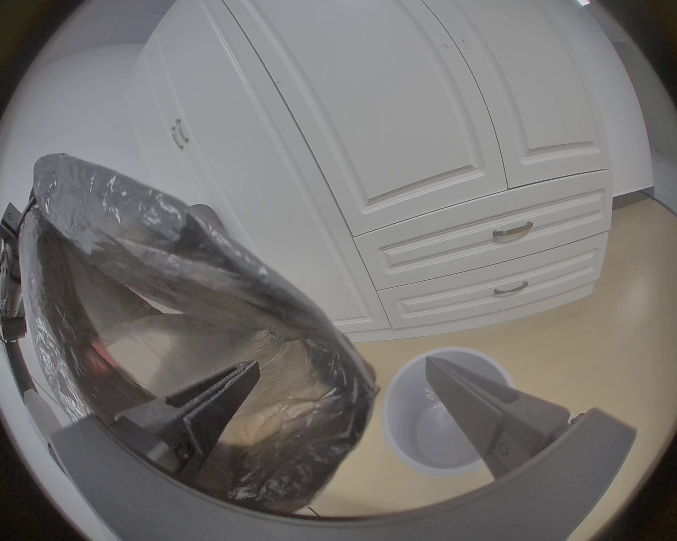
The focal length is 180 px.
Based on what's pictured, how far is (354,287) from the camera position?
1.889 feet

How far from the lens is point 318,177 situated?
0.41 metres

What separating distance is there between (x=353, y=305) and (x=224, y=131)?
686 millimetres

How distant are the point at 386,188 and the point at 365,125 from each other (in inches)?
5.73

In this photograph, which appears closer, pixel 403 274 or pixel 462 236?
pixel 462 236

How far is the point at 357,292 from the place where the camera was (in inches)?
22.94

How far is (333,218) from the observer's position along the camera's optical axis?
18.31 inches

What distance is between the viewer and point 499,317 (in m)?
0.47

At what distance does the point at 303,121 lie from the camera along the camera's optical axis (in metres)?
0.34

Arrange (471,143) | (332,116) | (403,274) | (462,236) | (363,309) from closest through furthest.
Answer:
(471,143) → (332,116) → (462,236) → (403,274) → (363,309)

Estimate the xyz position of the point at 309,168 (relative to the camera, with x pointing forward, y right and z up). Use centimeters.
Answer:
(40.7, -6.8, 25.2)

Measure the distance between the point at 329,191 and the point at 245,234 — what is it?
345 millimetres

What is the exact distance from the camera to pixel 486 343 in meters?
0.46

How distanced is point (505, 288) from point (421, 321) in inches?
11.17

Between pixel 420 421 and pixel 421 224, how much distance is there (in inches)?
20.04

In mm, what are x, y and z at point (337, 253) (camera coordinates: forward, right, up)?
(521, 0, 54)

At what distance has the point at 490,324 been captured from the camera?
498mm

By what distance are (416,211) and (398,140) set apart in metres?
0.16

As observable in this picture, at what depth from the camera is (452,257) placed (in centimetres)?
42.4

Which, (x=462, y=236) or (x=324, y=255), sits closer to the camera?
(x=462, y=236)

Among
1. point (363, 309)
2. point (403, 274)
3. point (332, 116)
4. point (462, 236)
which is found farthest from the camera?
point (363, 309)

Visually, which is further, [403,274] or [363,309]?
[363,309]

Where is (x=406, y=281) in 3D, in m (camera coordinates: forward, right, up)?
(0.505, 0.197, -0.026)
